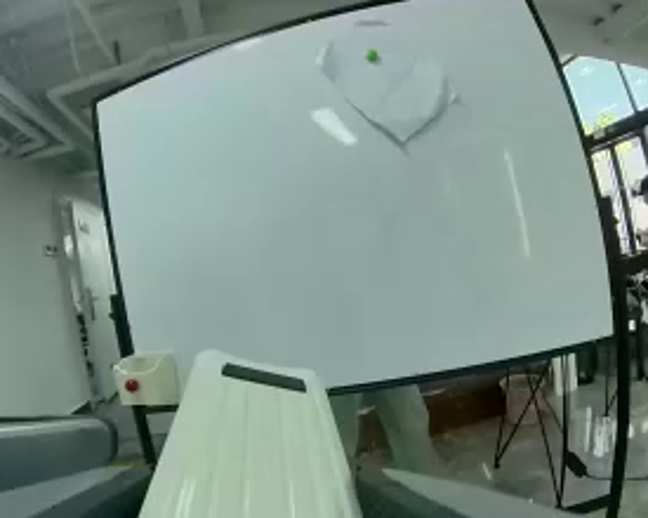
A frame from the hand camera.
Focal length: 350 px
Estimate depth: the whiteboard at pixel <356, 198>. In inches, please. Looks like 31.4 inches.
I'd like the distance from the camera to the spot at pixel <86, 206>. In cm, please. The depth is 320.8 centimeters.
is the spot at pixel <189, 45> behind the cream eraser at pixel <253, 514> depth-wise yes
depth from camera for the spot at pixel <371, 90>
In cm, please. Roughly 80.4 centimeters.
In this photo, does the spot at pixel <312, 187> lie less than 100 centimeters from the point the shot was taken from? yes
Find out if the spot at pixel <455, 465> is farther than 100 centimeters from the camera yes
